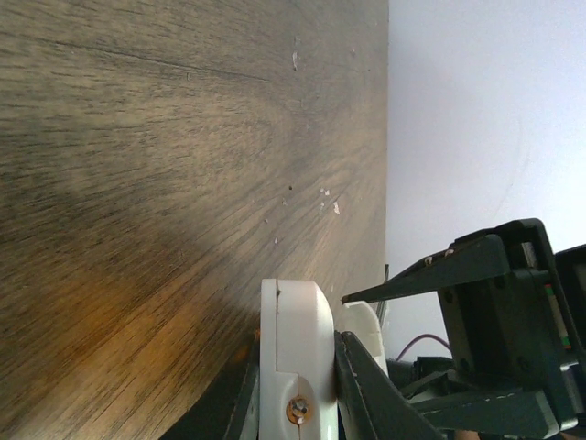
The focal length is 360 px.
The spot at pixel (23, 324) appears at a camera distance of 2.8 inches.
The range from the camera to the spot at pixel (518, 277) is 6.7 inches.
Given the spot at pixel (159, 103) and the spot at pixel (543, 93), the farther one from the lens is the spot at pixel (543, 93).
